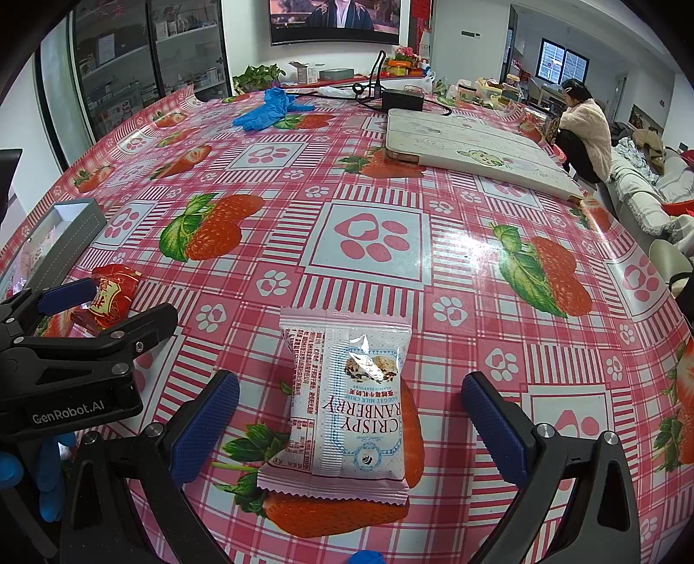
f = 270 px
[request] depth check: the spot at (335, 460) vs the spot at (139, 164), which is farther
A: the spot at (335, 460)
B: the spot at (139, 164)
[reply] B
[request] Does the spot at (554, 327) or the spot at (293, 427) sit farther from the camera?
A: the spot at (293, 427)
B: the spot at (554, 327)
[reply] B
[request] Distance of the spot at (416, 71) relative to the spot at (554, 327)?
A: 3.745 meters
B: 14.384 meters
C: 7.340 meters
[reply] A
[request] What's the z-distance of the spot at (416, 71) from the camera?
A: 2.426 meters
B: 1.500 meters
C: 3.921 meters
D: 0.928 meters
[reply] A
